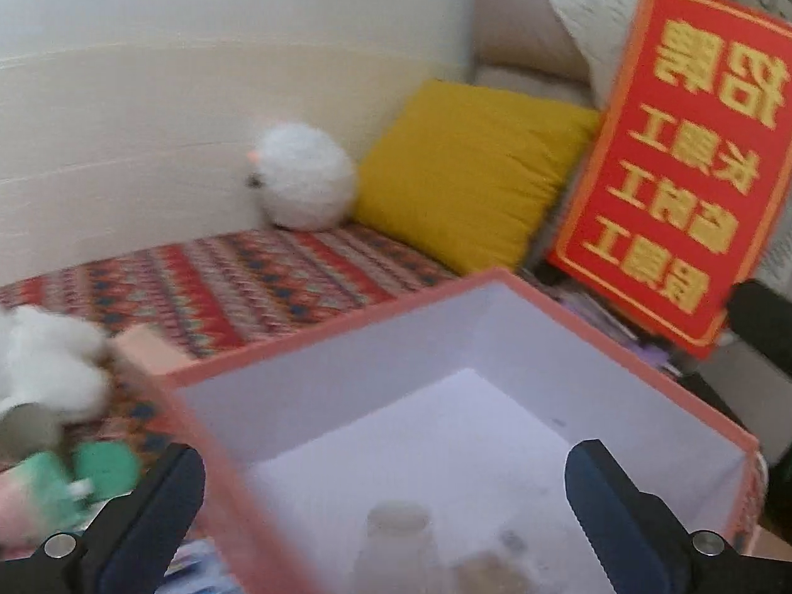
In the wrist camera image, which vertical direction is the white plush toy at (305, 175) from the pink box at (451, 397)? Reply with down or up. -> up
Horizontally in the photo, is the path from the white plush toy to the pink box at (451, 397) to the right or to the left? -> right
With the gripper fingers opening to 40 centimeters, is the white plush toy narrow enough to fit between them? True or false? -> true
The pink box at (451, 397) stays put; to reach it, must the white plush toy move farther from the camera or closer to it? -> closer
